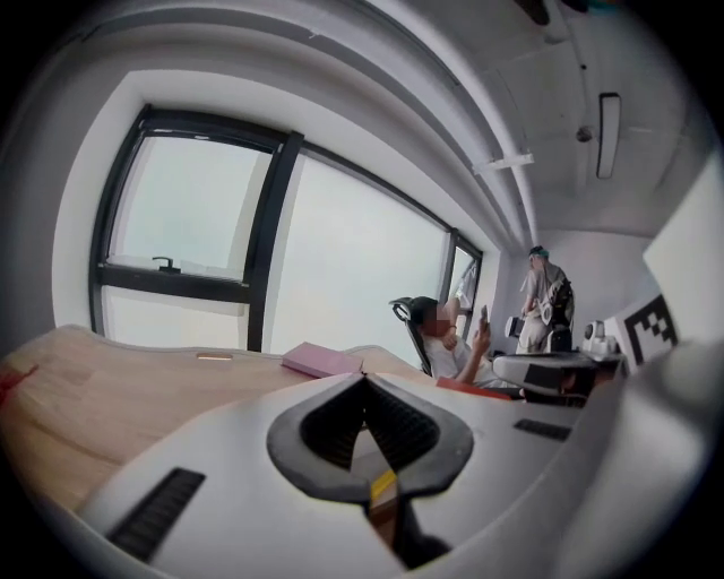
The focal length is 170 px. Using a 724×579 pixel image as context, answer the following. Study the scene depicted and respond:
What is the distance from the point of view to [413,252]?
4.817ft

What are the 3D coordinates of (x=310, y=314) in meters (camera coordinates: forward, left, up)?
(1.034, 0.312, -0.164)

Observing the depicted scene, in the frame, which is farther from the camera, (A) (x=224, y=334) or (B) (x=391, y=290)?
(B) (x=391, y=290)

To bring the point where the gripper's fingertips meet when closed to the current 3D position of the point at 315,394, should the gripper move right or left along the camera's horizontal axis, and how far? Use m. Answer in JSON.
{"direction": "left", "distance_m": 0.031}

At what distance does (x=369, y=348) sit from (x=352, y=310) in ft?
1.48

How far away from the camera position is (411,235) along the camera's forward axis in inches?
56.21

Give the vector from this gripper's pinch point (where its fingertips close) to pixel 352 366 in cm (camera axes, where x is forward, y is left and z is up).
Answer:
(41.0, 3.4, -20.0)

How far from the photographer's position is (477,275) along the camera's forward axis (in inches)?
87.85

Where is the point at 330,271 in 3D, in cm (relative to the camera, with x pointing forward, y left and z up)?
(106.7, 18.8, 10.7)

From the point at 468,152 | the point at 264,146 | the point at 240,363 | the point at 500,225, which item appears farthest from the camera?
the point at 500,225

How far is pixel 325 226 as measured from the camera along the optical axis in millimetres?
1005

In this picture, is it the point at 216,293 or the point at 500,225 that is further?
the point at 500,225

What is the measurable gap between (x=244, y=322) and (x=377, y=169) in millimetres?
1222

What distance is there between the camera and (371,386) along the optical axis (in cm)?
9.6

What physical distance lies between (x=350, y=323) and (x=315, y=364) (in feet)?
2.33

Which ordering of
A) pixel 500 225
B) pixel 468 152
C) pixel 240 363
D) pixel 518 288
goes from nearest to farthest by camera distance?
pixel 240 363
pixel 468 152
pixel 500 225
pixel 518 288

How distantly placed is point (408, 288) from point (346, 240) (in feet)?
2.41

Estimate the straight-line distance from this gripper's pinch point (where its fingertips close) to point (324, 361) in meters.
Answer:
0.47

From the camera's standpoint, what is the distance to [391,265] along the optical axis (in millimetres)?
1346

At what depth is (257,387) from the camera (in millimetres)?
362

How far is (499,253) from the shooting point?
2.00 meters

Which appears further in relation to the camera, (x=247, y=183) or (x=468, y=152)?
(x=468, y=152)

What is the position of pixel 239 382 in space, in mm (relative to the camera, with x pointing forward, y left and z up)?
(355, 315, -245)

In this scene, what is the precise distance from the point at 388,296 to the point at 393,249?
1.268 feet

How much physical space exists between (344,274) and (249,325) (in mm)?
643

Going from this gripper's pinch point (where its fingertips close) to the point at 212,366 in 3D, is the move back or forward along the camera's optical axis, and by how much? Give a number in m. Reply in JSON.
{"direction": "forward", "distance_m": 0.262}

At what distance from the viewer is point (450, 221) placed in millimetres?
1531
